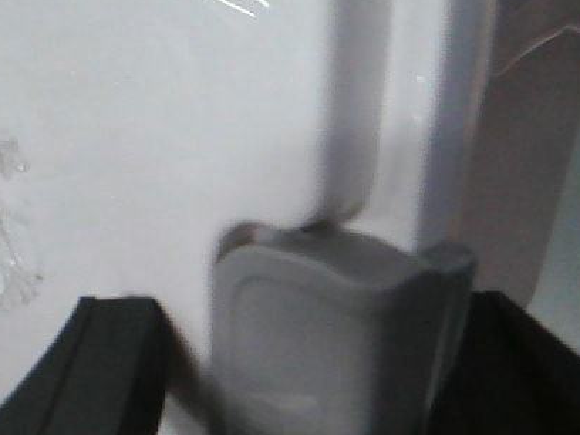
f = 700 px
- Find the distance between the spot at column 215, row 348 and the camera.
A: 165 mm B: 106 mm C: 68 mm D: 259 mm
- B
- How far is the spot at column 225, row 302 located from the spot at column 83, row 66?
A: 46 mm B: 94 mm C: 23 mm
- A
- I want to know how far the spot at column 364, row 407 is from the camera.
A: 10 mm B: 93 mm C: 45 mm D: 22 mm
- B
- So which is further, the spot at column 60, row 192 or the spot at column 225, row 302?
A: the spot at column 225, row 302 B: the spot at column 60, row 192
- B
